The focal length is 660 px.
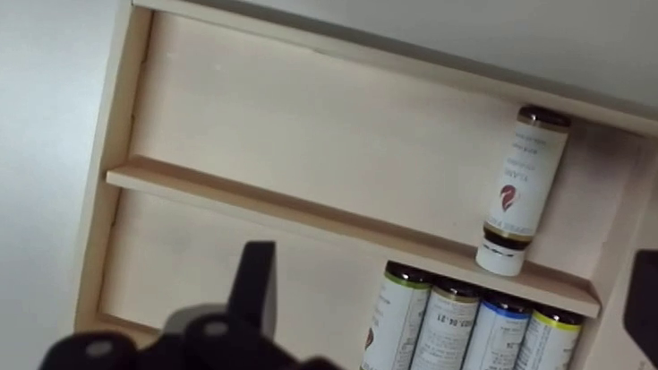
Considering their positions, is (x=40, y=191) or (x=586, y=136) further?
(x=40, y=191)

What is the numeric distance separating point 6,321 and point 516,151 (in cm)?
28.6

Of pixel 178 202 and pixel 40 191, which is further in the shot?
pixel 40 191

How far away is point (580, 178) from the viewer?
317 millimetres

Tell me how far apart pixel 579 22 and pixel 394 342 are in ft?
0.581

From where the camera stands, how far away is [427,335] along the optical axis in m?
0.324

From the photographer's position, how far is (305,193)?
333 millimetres

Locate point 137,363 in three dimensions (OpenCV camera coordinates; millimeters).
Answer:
(-32, 30, 109)

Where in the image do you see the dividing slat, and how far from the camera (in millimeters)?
(294,213), 328 millimeters

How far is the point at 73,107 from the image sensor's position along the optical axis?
1.102 ft

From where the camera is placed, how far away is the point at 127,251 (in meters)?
0.347

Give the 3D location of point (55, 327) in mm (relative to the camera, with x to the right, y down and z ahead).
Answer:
(-151, 79, 362)

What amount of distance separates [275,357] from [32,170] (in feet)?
0.924

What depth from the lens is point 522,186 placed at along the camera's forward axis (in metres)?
0.301

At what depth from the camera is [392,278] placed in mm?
320

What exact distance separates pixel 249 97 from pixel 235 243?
0.076 meters

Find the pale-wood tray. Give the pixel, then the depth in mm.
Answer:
(116, 83), 306 mm

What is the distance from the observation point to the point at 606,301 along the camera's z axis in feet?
1.021
